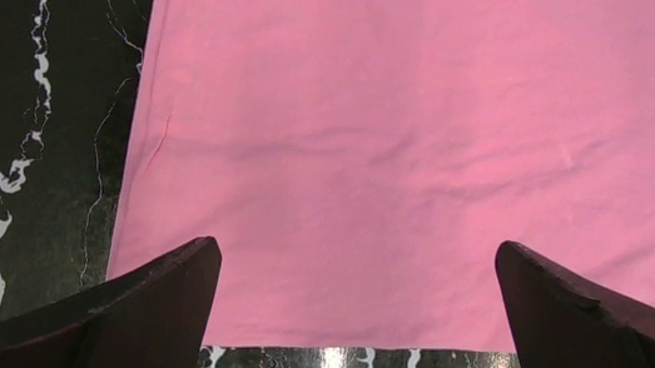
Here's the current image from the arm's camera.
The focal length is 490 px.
Query: For alignment with the shirt near <437, 98>, what lateral step should the arm take?
Result: Right 5.5 cm.
Query: Ignoring left-right and up-down, how far ahead of the fingers along the tool axis is the shirt near <437, 98>?
Result: Roughly 20.4 cm.
